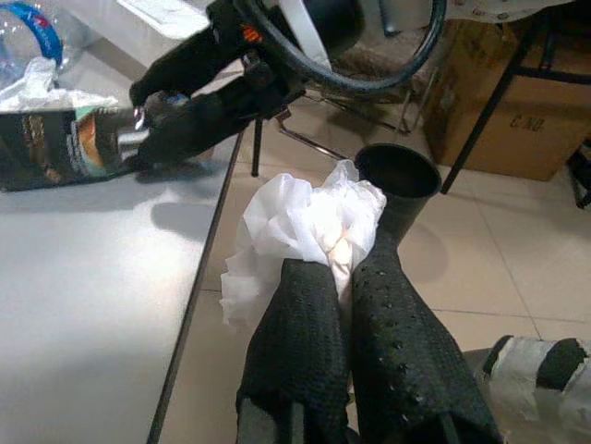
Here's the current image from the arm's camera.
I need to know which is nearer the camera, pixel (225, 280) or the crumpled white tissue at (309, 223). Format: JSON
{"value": "crumpled white tissue at (309, 223)"}
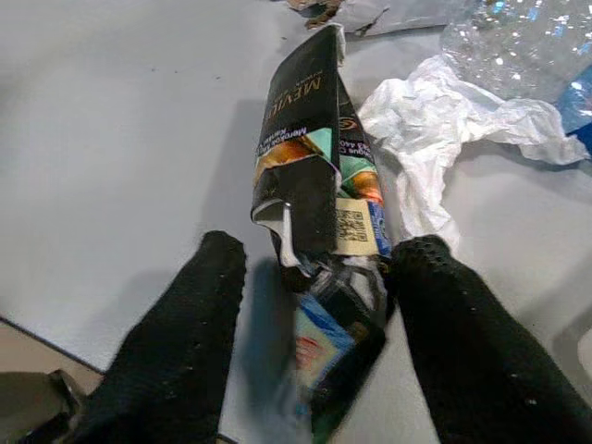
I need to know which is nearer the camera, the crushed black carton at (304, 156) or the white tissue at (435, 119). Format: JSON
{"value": "crushed black carton"}
